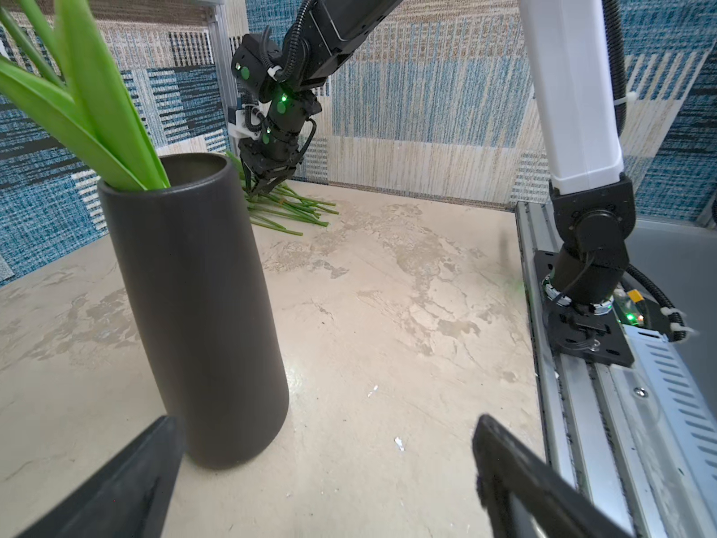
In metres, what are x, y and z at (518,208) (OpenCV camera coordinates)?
(0.324, -0.118, 0.662)

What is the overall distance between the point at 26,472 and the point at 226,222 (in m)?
0.277

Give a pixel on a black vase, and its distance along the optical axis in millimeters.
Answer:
(199, 298), 161 millimeters

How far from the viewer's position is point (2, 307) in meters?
0.361

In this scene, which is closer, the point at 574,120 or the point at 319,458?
the point at 319,458

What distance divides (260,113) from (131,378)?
1.400 ft

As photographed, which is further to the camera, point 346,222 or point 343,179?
point 343,179

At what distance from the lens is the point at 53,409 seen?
10.30 inches

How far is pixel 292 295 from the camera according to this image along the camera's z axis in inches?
16.21

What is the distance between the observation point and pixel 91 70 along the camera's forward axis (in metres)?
0.097

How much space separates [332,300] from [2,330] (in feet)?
1.377

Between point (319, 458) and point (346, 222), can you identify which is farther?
point (346, 222)

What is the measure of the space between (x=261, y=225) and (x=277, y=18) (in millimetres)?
454

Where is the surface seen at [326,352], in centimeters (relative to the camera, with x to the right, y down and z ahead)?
(-3.8, 8.6, 33.7)

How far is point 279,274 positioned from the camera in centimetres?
44.8

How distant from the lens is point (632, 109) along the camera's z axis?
0.564 m

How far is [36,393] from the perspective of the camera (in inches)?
10.74

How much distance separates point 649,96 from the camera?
550 mm
